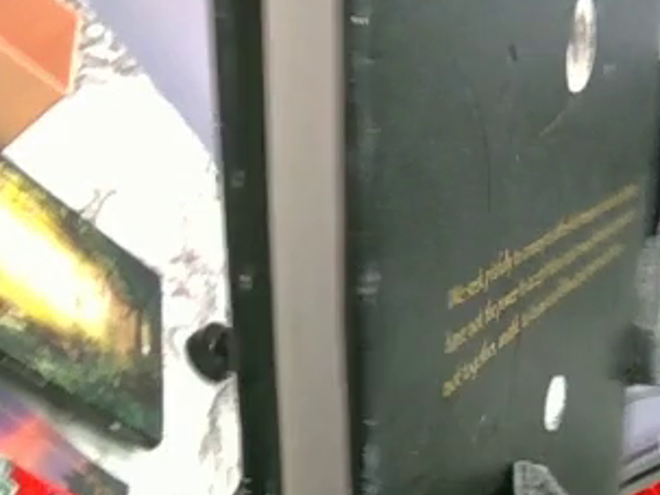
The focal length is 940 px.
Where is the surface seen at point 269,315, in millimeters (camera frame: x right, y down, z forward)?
(-5, 6, 89)

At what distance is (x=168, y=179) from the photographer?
31.54 inches

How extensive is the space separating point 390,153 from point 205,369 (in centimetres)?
61.5

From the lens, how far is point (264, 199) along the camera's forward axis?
0.086 metres

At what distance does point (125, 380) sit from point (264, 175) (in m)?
0.518

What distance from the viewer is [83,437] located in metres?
0.564

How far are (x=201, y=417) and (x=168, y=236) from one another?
0.525 feet

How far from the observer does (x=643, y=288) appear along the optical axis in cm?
22.1

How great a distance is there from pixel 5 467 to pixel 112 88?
1.425 feet

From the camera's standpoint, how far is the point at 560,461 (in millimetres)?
160

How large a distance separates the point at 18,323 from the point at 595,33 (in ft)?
1.445

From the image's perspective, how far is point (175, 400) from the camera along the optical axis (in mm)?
651

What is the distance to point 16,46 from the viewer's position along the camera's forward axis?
627 mm

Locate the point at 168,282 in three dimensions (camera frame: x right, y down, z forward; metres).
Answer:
(-0.117, 0.028, 0.721)

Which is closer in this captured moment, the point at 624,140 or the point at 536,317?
the point at 536,317

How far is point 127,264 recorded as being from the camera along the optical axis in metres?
0.656

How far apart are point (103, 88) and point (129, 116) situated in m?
0.029

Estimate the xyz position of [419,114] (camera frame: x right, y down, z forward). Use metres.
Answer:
(0.009, -0.013, 0.096)

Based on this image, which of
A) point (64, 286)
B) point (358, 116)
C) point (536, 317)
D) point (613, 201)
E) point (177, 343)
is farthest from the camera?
point (177, 343)

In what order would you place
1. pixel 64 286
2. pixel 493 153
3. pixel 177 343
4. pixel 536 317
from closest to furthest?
pixel 493 153, pixel 536 317, pixel 64 286, pixel 177 343

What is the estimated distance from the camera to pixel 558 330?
0.496 feet

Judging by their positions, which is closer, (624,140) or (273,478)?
(273,478)

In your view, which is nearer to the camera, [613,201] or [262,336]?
[262,336]
